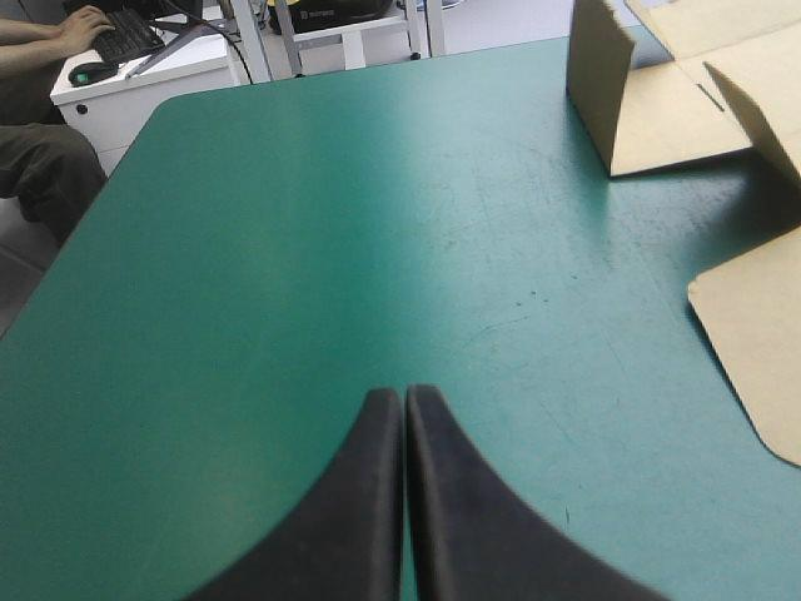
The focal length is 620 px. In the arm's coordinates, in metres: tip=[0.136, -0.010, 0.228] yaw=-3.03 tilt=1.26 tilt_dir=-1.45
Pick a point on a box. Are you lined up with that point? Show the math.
Box: at (643, 107)
Where the gripper would land if lowered vertically: below the picture
Error right in the picture ≈ 0.192 m
Error up in the picture ≈ 0.376 m
Picture right, in the arm's axes = (cos(yaw), sin(yaw)) = (cos(-3.03), sin(-3.03)) = (-0.994, -0.111)
Picture up, in the arm's axes = (-sin(yaw), cos(yaw)) = (0.111, -0.994)
Move = error right × picture right + error up × picture up = 0.192 × (-0.994, -0.111) + 0.376 × (0.111, -0.994) = (-0.149, -0.395) m
Goal = tip + move = (0.136, -0.010) + (-0.149, -0.395) = (-0.013, -0.405) m
Distance to move = √((-0.149)² + (-0.395)²) = 0.422 m
Lined up (within 0.02 m)? 0.422 ≥ 0.02, so no
